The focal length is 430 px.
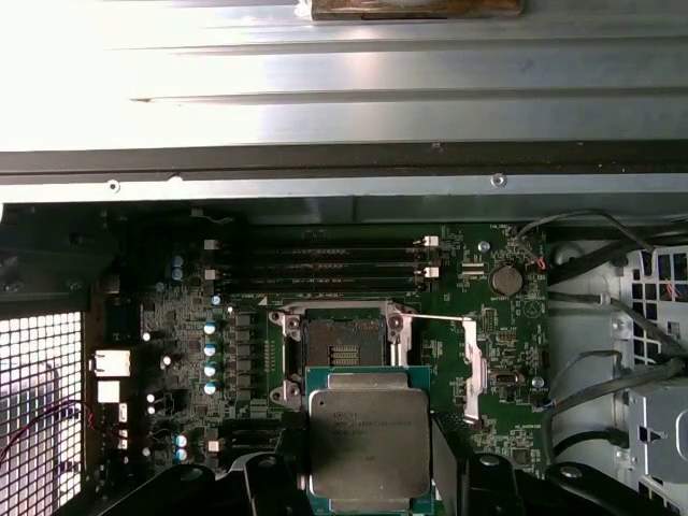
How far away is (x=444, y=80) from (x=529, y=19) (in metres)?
0.079

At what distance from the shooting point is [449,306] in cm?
29.7

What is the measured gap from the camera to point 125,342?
0.942 ft

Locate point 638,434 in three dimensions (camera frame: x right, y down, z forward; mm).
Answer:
(151, 88, 217)

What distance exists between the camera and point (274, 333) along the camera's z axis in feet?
0.978

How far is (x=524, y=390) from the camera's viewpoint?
0.294m

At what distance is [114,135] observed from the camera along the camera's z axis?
0.321 m

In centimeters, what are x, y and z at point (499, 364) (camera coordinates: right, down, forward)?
(10.8, 7.0, 29.5)

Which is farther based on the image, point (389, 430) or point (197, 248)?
point (197, 248)

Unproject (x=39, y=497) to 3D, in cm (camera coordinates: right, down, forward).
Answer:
(-16.6, 12.7, 23.0)

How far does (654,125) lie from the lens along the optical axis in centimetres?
31.0

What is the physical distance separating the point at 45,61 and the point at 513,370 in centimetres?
41.8

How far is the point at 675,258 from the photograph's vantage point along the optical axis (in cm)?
25.9

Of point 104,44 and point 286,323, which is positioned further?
point 104,44

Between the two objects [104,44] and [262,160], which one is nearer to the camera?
[262,160]

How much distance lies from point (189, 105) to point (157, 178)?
0.199m

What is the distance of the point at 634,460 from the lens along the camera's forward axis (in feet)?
0.718

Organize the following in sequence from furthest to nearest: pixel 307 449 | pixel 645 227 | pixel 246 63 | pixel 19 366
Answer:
pixel 246 63
pixel 645 227
pixel 19 366
pixel 307 449

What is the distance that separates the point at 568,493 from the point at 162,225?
0.270 metres

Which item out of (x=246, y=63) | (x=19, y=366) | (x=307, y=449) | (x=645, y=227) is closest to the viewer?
(x=307, y=449)

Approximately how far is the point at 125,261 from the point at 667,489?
1.274 feet

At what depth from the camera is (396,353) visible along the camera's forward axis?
28.8 centimetres

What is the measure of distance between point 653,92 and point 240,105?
0.308 meters
